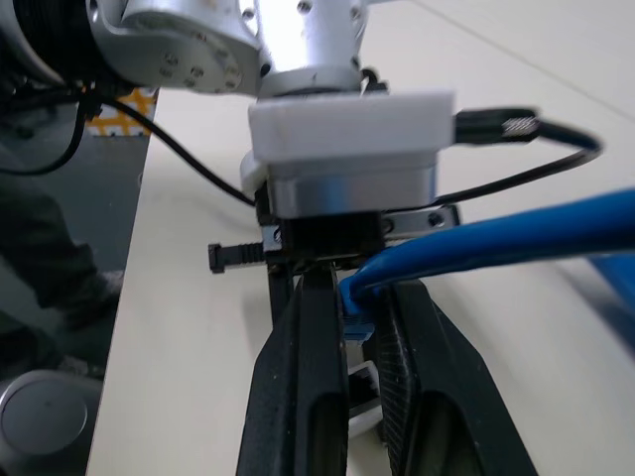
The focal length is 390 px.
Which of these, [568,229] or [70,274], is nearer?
[568,229]

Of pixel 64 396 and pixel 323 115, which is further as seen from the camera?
pixel 64 396

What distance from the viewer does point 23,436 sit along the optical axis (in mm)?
281

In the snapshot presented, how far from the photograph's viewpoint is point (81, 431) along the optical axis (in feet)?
0.964

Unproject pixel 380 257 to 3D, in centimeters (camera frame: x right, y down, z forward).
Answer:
(1.2, 0.3, 7.1)

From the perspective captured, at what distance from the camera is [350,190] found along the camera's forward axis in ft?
0.336

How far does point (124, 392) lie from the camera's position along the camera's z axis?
188mm

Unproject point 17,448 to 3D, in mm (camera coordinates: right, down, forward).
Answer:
(-210, 148, 277)

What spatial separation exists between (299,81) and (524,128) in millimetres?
75

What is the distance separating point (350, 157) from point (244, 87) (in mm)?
104

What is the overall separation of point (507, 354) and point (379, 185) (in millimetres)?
138

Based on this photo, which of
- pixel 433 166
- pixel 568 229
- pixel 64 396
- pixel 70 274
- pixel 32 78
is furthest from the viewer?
pixel 70 274

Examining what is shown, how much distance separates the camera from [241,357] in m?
0.190

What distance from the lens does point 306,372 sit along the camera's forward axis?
2.46 inches

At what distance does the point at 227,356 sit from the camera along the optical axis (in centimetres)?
19.1

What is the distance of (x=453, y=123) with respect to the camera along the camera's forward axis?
10.3 cm

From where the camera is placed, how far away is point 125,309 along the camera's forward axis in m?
0.216

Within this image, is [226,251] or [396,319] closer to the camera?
[396,319]

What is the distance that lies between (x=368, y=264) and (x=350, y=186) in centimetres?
3.3

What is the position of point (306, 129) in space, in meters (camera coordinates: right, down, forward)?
(-0.002, -0.026, 0.092)

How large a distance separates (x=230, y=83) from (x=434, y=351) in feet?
0.512

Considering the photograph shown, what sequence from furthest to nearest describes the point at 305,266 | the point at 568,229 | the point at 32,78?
the point at 32,78 → the point at 305,266 → the point at 568,229

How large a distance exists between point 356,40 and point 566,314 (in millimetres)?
173
